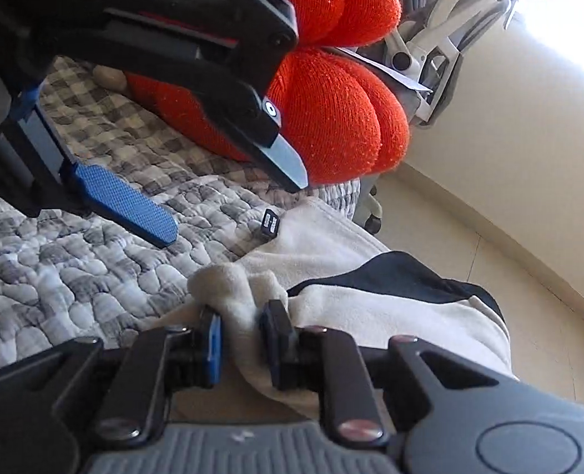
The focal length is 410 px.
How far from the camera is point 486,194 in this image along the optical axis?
197.1 centimetres

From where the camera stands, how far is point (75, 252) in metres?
0.208

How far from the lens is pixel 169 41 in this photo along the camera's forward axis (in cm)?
9.8

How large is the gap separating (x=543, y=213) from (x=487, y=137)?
487 mm

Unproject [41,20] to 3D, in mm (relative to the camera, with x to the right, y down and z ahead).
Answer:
(-65, -58, 84)

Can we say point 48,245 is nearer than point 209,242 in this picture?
Yes

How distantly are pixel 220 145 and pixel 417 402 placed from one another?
1.139 ft

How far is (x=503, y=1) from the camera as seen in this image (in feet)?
3.309

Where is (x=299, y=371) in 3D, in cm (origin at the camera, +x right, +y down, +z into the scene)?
(0.2, 3.3, 9.7)

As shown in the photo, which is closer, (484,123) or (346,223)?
(346,223)

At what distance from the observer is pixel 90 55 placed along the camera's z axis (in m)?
0.095

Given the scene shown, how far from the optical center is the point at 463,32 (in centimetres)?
114.7

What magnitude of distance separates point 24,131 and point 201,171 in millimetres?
267

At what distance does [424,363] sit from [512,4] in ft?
4.569

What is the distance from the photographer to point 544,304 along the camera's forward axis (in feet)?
5.489

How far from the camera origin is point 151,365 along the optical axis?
0.253ft

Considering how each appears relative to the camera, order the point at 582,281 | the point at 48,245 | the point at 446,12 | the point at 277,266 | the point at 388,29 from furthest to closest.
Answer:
1. the point at 582,281
2. the point at 446,12
3. the point at 388,29
4. the point at 277,266
5. the point at 48,245

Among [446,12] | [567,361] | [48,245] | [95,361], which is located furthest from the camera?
[567,361]

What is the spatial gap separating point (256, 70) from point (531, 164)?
6.974 feet

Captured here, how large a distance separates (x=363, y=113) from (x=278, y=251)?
0.211 metres

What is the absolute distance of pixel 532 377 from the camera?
1.132 m

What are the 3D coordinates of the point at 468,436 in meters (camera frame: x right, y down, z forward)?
(0.029, 0.032, 0.056)

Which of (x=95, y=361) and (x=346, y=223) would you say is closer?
(x=95, y=361)
